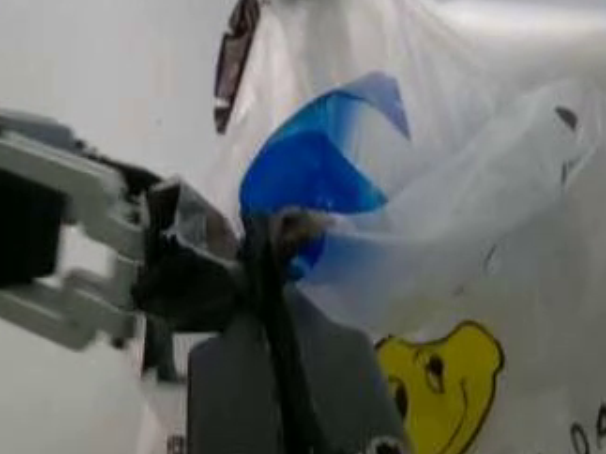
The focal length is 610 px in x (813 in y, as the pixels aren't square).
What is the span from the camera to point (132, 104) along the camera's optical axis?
17.43 inches

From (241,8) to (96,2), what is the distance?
4.95 inches

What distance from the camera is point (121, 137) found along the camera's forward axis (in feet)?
1.463

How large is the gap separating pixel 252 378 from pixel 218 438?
1.6 centimetres

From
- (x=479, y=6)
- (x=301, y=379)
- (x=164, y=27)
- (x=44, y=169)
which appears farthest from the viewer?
(x=164, y=27)

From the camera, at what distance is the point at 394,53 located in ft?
1.174

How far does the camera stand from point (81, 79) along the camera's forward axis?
46.1 centimetres

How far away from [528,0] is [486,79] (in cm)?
4.0

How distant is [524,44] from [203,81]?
0.198 metres

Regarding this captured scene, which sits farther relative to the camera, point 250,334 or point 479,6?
point 479,6

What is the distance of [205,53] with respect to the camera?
0.420 m

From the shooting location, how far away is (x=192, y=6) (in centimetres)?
42.5

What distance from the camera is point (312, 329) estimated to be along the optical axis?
0.395 ft

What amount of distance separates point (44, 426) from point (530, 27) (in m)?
0.404

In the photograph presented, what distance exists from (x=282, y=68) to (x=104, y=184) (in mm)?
199

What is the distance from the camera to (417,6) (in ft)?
1.180

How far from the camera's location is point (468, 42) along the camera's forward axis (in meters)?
0.341

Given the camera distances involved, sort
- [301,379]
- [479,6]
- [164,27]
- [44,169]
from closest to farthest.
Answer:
1. [301,379]
2. [44,169]
3. [479,6]
4. [164,27]

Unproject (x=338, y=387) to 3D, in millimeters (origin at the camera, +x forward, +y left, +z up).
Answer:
(107, -6, -21)

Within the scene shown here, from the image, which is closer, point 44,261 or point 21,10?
point 44,261

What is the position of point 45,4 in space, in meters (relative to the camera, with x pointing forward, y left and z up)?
(0.476, 0.205, 0.134)

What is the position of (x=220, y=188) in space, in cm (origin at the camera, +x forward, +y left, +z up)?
(39.4, 5.4, 1.8)
